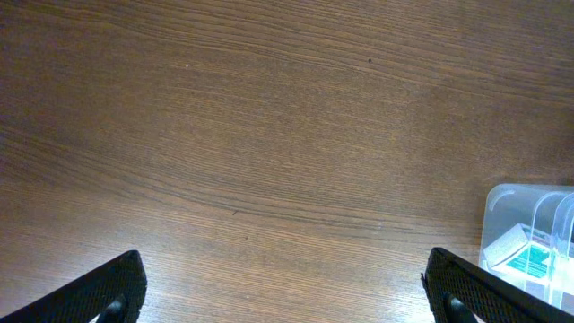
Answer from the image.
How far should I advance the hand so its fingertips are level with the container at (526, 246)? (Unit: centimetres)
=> 14 cm ahead.
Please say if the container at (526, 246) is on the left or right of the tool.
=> Right!
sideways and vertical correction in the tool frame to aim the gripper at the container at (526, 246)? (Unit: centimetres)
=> Go 23 cm to the right and 12 cm down.
